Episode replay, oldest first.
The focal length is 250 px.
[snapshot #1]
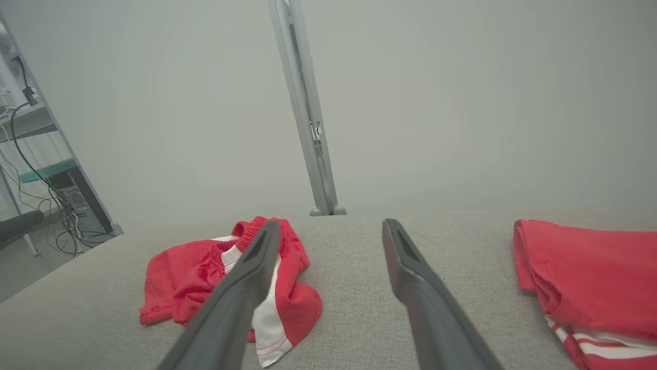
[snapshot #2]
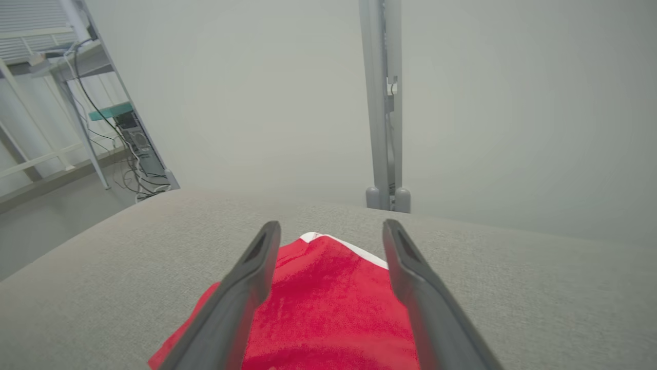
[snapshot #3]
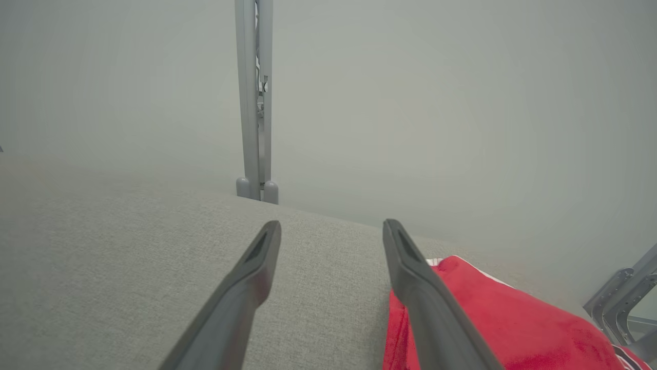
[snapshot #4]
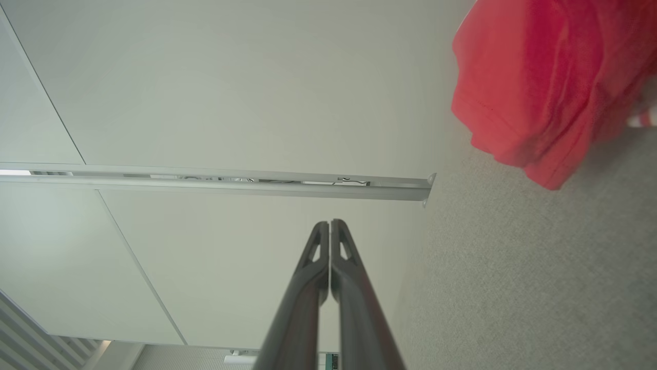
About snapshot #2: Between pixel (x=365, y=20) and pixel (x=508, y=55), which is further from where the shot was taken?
Probably pixel (x=365, y=20).

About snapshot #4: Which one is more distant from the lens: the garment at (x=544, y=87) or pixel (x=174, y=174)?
It would be pixel (x=174, y=174).

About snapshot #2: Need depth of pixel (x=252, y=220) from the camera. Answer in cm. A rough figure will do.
Pixel (x=252, y=220) sits about 37 centimetres away.

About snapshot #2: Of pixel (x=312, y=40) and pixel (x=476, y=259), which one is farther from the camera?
Pixel (x=312, y=40) sits farther back.

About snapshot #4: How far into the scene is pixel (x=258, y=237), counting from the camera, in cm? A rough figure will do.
About 84 centimetres.

